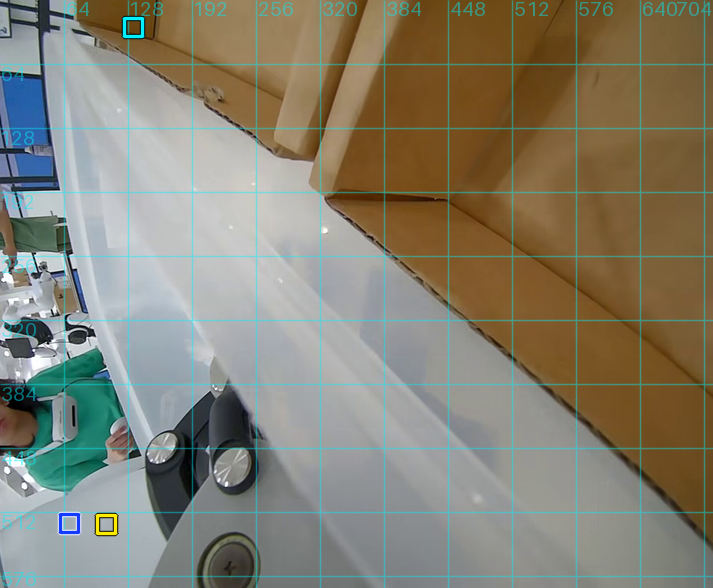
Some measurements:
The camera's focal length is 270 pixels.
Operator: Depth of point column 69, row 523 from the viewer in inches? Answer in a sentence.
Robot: The camera sees point column 69, row 523 at a depth of 11.6 inches.
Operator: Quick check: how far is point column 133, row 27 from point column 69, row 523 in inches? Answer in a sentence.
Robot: The actual distance between point column 133, row 27 and point column 69, row 523 is close to 21.1 inches.
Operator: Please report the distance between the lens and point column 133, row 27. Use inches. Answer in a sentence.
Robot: Point column 133, row 27 has a depth from the camera of 8.6 inches.
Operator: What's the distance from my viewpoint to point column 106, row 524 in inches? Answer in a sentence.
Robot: From the lens, point column 106, row 524 is about 12.0 inches away.
